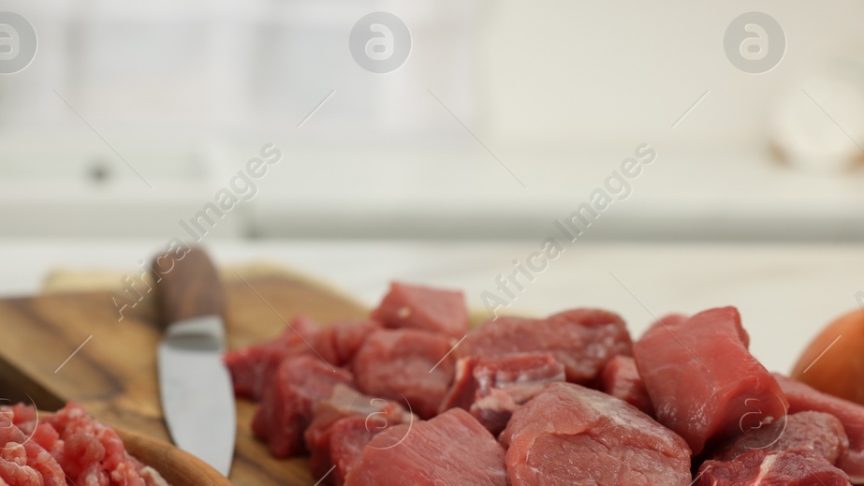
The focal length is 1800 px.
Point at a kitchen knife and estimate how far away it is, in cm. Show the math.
Position in the image: (194, 356)
Edges: (183, 255), (209, 464)
Size in the image = √((209 − 183)² + (464 − 255)²) = 211 px
Physical size ≈ 7.1 cm
Distance = focal length × physical size ÷ size in the image = 1800 × 7.1 ÷ 211 = 60.6 cm
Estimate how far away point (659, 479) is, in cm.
43.8
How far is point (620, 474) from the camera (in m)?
0.440
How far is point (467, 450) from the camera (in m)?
0.458
